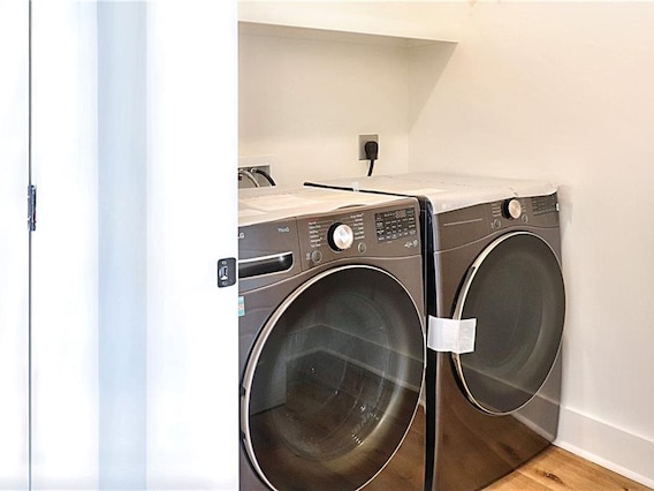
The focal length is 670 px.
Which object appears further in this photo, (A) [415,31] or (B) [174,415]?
(A) [415,31]

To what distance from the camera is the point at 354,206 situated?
148 cm

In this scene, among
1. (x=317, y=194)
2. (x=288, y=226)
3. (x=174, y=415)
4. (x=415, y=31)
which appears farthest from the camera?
(x=415, y=31)

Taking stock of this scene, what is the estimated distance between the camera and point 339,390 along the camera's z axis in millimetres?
1473

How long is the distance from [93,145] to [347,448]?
83 centimetres

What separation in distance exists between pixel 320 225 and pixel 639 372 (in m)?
1.09

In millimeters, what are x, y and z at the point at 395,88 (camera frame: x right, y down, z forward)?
(242, -555, 2369)

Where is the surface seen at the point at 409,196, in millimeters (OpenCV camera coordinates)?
(201, -120, 1639)

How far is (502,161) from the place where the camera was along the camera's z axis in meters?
2.12

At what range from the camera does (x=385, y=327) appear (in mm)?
1511

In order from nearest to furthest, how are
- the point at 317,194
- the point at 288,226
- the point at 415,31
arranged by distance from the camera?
the point at 288,226 < the point at 317,194 < the point at 415,31

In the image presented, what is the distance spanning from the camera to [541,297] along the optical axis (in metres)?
1.87

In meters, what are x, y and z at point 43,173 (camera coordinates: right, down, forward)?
(-0.44, -0.11, 1.04)

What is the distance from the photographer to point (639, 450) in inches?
74.1

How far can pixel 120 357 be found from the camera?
111 centimetres

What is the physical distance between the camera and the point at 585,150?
75.3 inches

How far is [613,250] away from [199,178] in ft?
4.33

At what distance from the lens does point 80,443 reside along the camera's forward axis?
1.11m

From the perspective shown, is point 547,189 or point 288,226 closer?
point 288,226

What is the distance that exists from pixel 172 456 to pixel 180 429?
0.16ft

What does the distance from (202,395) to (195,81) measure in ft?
1.63

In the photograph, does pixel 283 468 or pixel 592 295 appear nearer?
pixel 283 468

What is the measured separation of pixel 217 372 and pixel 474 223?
2.78 feet
